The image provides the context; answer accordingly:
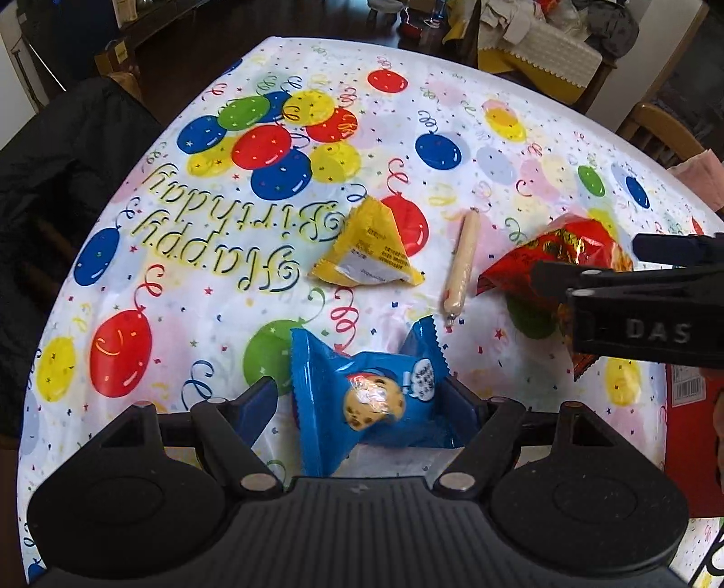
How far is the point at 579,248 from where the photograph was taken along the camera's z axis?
0.154 m

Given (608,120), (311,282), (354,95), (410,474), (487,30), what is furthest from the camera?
(608,120)

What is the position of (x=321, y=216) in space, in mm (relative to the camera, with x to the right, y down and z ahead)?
(-24, -54, 209)

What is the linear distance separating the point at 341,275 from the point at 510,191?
16.5cm

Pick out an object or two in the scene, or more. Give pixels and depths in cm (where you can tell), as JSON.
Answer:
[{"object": "thin sausage stick", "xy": [461, 262], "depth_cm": 20.4}, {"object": "blue cookie packet", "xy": [376, 397], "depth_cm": 12.5}, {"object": "red box", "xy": [688, 434]}, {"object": "table", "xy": [534, 135], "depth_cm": 28.6}, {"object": "yellow triangular packet", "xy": [369, 249], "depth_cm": 16.7}]

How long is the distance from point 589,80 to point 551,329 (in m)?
1.907

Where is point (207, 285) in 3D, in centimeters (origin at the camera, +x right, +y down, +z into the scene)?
(-8.7, -0.9, 18.2)

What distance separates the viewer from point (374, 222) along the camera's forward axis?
15.8cm

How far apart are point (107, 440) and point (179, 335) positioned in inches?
4.37

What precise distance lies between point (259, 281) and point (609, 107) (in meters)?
2.211

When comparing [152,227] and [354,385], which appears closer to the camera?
[354,385]

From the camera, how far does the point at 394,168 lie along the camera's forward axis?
235mm

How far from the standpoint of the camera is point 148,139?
32.2 cm

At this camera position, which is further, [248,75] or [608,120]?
[608,120]

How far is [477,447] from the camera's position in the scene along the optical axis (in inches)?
2.82

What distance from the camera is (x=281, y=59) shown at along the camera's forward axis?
28.7 cm

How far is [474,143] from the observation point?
10.33 inches

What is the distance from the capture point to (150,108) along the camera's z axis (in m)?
1.245
